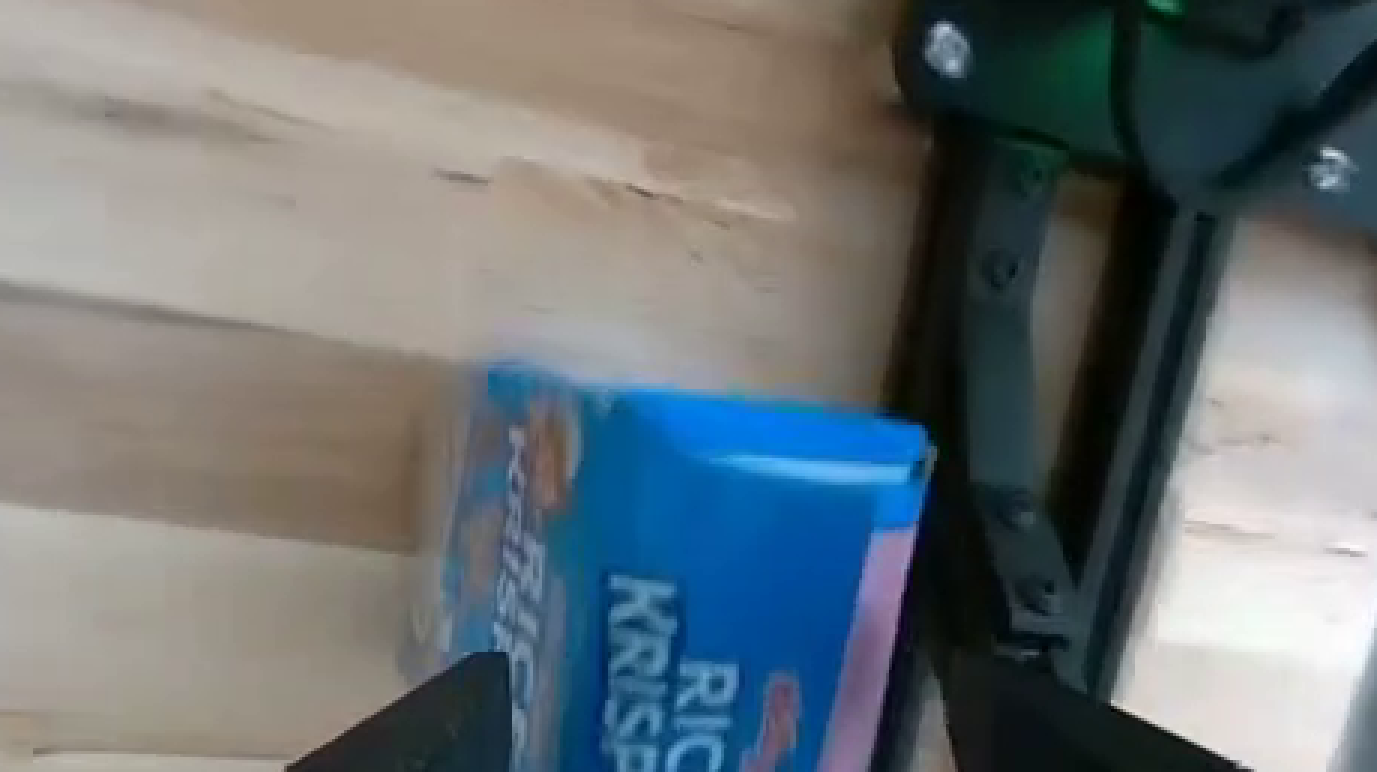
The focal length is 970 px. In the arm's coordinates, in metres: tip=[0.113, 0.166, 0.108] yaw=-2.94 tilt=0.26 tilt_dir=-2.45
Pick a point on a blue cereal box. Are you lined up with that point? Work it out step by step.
Blue cereal box: pixel (678, 686)
Where the gripper would land: (717, 655)
Gap right in the image ≈ -0.005 m
Gap up in the image ≈ -0.004 m
Image right, in the arm's axes = (cos(yaw), sin(yaw)) = (cos(-2.94), sin(-2.94)) = (-0.980, -0.200)
Image up, in the arm's axes = (-sin(yaw), cos(yaw)) = (0.200, -0.980)
Move = gap right × image right + gap up × image up = -0.005 × (-0.980, -0.200) + (-0.004) × (0.200, -0.980) = (0.004, 0.005) m
Target = tip + move = (0.113, 0.166) + (0.004, 0.005) = (0.117, 0.171) m
Distance to move = √(0.004² + 0.005²) = 0.006 m
Lined up (within 0.02 m)? 0.006 < 0.02, so yes
